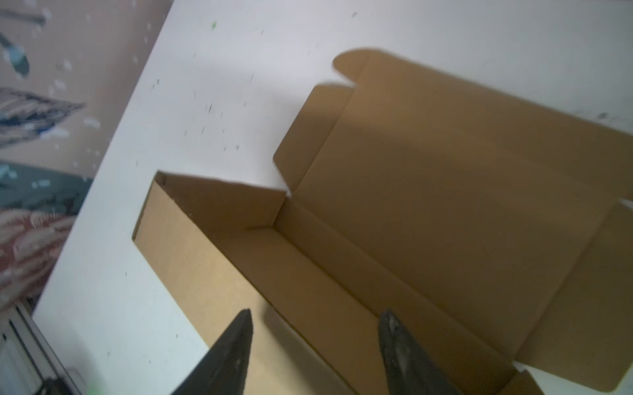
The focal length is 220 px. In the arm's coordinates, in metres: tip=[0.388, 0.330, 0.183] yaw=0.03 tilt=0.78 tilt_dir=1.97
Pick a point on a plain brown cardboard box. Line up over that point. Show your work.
Plain brown cardboard box: at (453, 214)
Spot straight below the gripper: (364, 279)
Gap right in the image ~ 0.096 m
Gap up in the image ~ 0.062 m
Image right, in the arm's axes = (cos(yaw), sin(yaw)) = (cos(0.03), sin(0.03)) = (1.000, 0.030)
Image up, in the arm's axes = (-sin(yaw), cos(yaw)) = (-0.030, 1.000)
Move = gap right * image right + gap up * image up = 0.096 * (1.000, 0.030) + 0.062 * (-0.030, 1.000) = (0.094, 0.065) m
Goal = tip + move = (0.388, 0.330) + (0.094, 0.065) = (0.482, 0.395) m
Distance to move = sqrt(0.094**2 + 0.065**2) = 0.114 m
Already lined up (within 0.02 m)? 0.114 >= 0.02, so no
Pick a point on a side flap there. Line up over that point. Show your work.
Side flap there: at (317, 117)
Spot straight below the gripper: (364, 279)
Gap right in the image ~ -0.051 m
Gap up in the image ~ 0.199 m
Image right, in the arm's axes = (cos(yaw), sin(yaw)) = (cos(0.03), sin(0.03)) = (1.000, 0.030)
Image up, in the arm's axes = (-sin(yaw), cos(yaw)) = (-0.030, 1.000)
Move = gap right * image right + gap up * image up = -0.051 * (1.000, 0.030) + 0.199 * (-0.030, 1.000) = (-0.057, 0.197) m
Goal = tip + move = (0.388, 0.330) + (-0.057, 0.197) = (0.331, 0.527) m
Distance to move = sqrt((-0.057)**2 + 0.197**2) = 0.205 m
Already lined up (within 0.02 m)? 0.205 >= 0.02, so no
